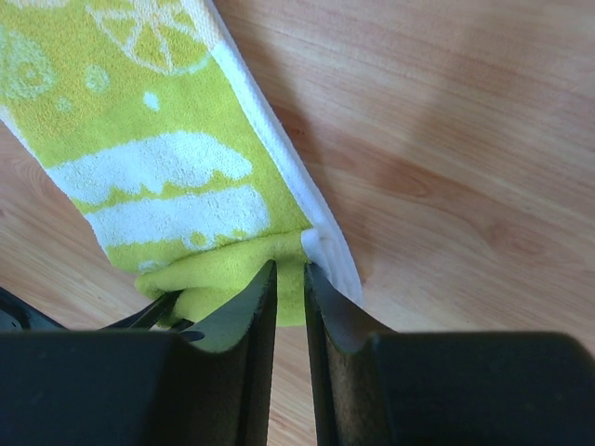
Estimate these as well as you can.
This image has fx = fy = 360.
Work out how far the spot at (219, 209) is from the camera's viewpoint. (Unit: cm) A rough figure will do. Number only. 15
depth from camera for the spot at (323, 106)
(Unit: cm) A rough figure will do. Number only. 12
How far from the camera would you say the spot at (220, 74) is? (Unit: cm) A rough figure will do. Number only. 12
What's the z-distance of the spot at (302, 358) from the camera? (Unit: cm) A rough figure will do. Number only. 20
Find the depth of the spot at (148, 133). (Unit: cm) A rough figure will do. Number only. 14
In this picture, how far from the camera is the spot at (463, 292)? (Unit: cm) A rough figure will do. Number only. 14
